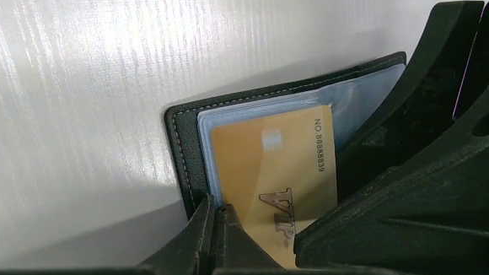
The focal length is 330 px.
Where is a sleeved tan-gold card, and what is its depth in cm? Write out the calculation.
Position in the image: (276, 159)
Edges: (226, 203), (335, 181)
Apparent size = √((335 - 226)² + (203 - 181)²) = 111 px
Physical size ≈ 5.4 cm
Distance from the camera = focal length · physical size / apparent size = 330 · 5.4 / 111 = 16.1 cm
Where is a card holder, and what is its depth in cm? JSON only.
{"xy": [181, 115], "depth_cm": 13.7}
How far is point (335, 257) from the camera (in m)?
0.129
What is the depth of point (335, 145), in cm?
17.1
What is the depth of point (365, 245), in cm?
12.6
